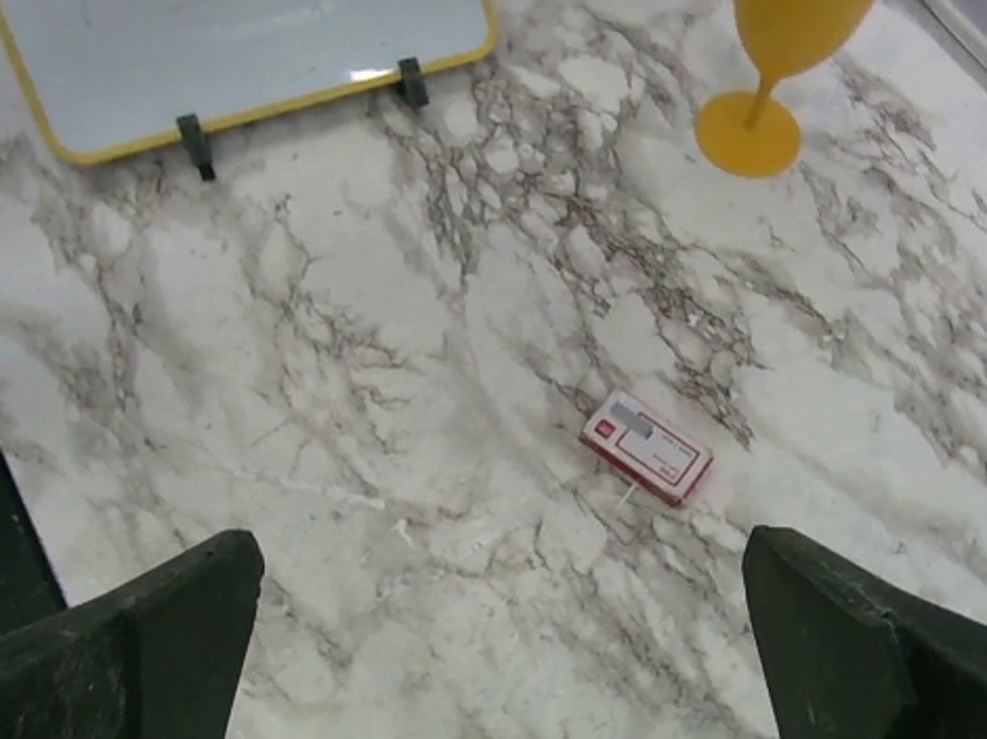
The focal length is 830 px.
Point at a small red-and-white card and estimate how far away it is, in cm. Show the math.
Position in the image: (647, 450)
Edge pixels: (594, 409), (698, 484)
Size in pixels = √((698 − 594)² + (484 − 409)²) = 128 px
Physical size ≈ 7.3 cm
Depth = focal length × physical size ÷ size in pixels = 830 × 7.3 ÷ 128 = 47.3 cm
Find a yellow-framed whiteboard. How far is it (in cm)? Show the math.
Position in the image: (223, 17)
Edge pixels: (9, 56), (486, 56)
Size in pixels = 486 − 9 = 477 px
Physical size ≈ 29.4 cm
Depth = focal length × physical size ÷ size in pixels = 830 × 29.4 ÷ 477 = 51.2 cm
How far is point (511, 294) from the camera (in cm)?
52.4
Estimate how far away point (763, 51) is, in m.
0.48
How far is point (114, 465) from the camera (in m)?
0.47
